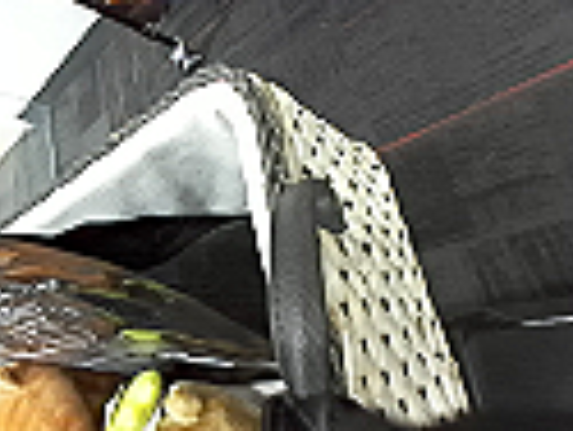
**what's the real distance the spot at (501,240) to the spot at (460,93)
I need it in inches. A rough figure will do. Leave out the unit.**
12

**ok so the spot at (332,71) and the spot at (465,121), which one is further away from the camera in this shot**
spot at (332,71)

**If I'm looking through this camera, how far away is the spot at (460,93)? I need it in inches. A rough figure will do. Leave out the unit.**
33

**whats closer to the camera the spot at (25,130) or the spot at (556,103)**
spot at (556,103)

**Depth reading at the spot at (570,304)? I need it in inches. A rough figure will do. Leave out the unit.**
21

